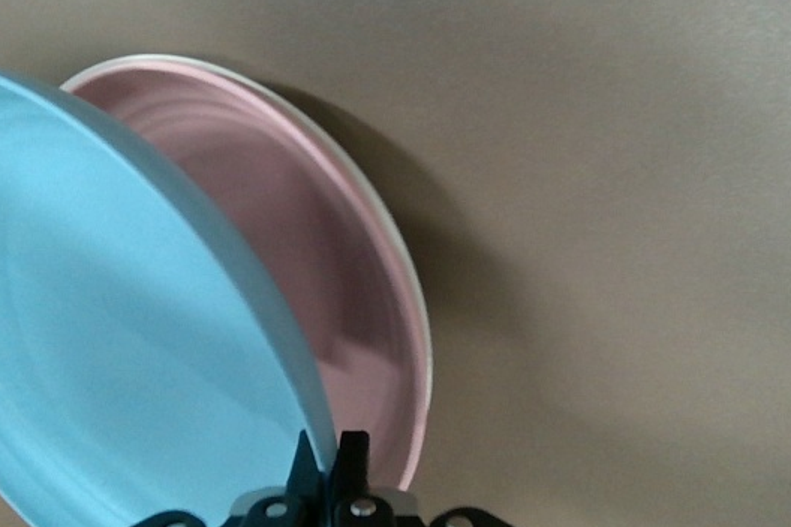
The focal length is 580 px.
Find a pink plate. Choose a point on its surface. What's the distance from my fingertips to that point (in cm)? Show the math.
Where the fingertips would meet: pixel (335, 459), depth ≈ 16.4 cm
Pink plate: pixel (285, 184), depth ≈ 19.6 cm
Ahead = object depth − fingertip depth = 19.6 − 16.4 = 3.2 cm
Right of the fingertips ≈ -1.9 cm
Down from the fingertips ≈ -8.1 cm
Straight-line distance = √(ahead² + right² + down²) = √(3.2² + (-1.9)² + (-8.1)²) = 8.9 cm
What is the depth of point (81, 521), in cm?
20.9
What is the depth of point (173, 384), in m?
0.18
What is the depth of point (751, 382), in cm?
17.4
